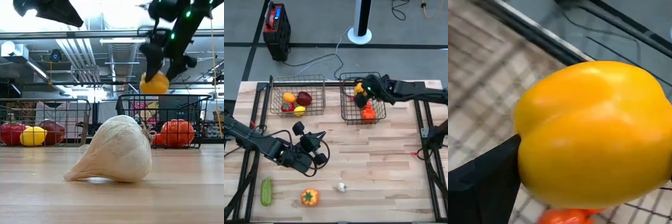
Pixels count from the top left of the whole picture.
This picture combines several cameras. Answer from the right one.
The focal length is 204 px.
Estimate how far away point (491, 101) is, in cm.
31.0
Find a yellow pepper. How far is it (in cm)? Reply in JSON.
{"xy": [596, 134], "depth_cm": 8.1}
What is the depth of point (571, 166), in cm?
8.2
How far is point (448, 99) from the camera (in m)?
0.303
